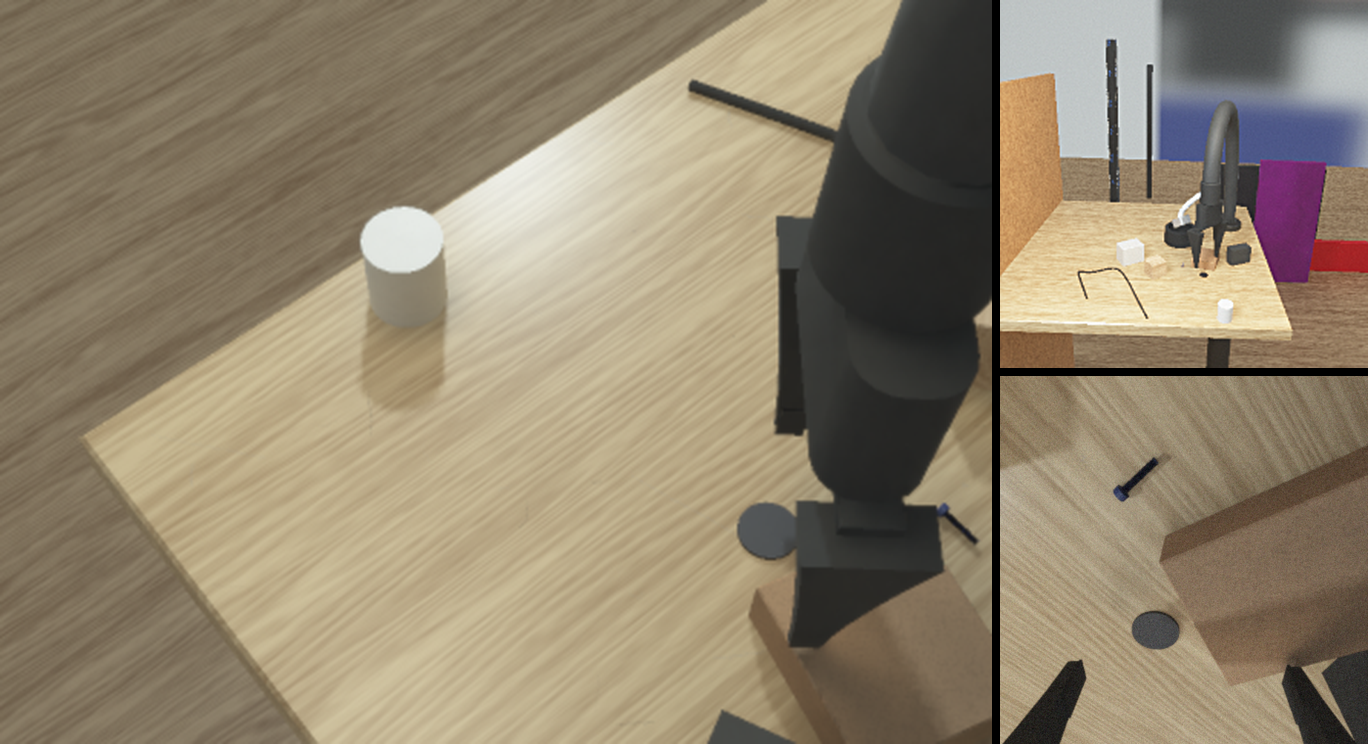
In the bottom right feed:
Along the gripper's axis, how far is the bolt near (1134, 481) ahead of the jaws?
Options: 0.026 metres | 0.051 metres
0.026 metres
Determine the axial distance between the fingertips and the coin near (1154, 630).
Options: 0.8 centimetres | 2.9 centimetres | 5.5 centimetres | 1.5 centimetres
2.9 centimetres
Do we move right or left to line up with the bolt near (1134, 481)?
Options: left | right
left
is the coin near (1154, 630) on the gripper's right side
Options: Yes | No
No
